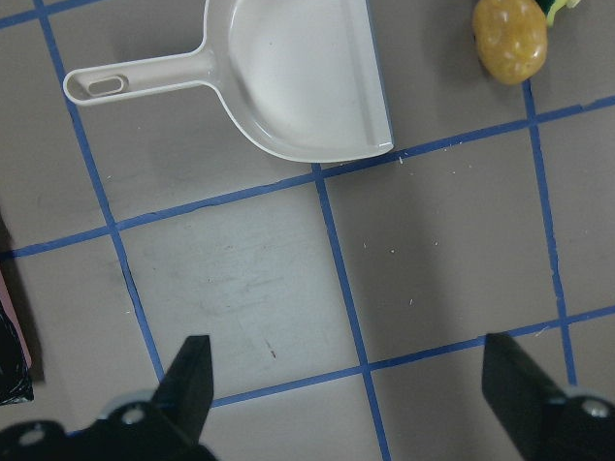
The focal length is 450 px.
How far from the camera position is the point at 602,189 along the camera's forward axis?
50.1 cm

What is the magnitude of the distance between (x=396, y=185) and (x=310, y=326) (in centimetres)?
19.2

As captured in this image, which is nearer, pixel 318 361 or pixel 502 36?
pixel 502 36

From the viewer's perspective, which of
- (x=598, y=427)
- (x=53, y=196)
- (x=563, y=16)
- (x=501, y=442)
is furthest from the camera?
(x=501, y=442)

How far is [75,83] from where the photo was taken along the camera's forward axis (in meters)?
0.400

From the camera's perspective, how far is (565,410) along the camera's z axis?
0.099 metres

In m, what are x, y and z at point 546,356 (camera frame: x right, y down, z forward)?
(0.288, 0.152, 0.540)

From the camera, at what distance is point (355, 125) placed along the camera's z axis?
488 millimetres

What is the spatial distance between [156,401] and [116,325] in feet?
1.571

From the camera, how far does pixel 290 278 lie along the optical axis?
0.525m

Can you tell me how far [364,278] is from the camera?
20.63 inches

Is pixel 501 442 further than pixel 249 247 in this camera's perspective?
Yes

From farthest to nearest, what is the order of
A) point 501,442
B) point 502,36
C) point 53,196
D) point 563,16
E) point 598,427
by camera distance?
point 501,442 > point 53,196 > point 563,16 > point 502,36 > point 598,427

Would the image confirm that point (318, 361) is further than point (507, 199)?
Yes

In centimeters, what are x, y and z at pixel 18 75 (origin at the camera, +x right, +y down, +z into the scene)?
(-30.7, -16.6, 48.5)

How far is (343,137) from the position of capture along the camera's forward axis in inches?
19.30

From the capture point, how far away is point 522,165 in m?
0.496

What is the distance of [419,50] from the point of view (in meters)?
0.475

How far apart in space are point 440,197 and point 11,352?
516 mm

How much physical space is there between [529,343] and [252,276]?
0.338 meters

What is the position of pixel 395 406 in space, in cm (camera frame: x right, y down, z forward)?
(10.7, 21.6, 55.4)

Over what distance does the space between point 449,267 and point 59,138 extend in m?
0.457

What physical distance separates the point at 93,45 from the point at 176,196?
0.178 m
